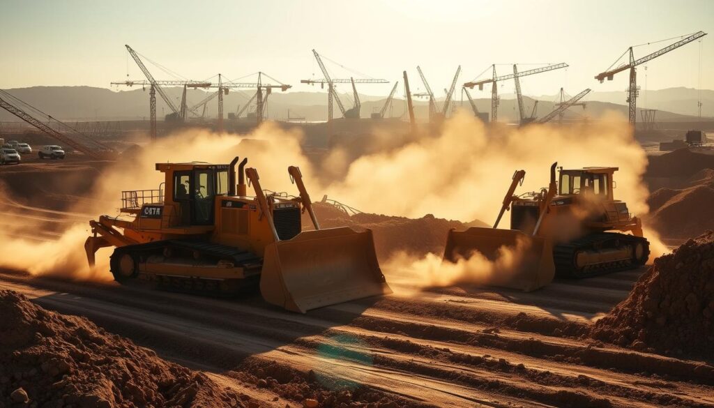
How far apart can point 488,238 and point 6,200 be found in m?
29.9

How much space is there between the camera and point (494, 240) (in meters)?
18.1

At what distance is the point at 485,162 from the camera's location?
126ft

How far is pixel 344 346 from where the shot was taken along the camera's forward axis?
1262 centimetres

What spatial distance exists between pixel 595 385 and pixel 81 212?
105 feet

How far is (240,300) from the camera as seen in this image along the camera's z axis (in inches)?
639

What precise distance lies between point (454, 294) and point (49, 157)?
2081 inches

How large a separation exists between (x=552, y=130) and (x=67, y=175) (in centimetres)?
2971

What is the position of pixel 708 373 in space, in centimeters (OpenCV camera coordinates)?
(519, 250, 1073)

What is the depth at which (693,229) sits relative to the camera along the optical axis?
29891mm

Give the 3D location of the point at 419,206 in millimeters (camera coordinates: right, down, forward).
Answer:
(2976, 100, 34625)

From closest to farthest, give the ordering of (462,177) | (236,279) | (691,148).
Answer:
(236,279), (462,177), (691,148)

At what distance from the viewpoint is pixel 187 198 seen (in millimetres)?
17625

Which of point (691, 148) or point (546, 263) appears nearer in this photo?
point (546, 263)

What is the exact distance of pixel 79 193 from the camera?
4359cm

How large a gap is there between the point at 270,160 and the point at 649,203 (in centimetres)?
2150

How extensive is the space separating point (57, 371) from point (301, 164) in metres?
41.1

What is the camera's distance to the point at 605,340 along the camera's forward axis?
500 inches

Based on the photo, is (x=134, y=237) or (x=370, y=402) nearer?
(x=370, y=402)

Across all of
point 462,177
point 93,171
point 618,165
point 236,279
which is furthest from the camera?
point 93,171

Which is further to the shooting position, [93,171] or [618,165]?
[93,171]

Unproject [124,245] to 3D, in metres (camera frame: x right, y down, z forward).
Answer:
(-5.84, 1.05, 18.25)

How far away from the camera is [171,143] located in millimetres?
61094
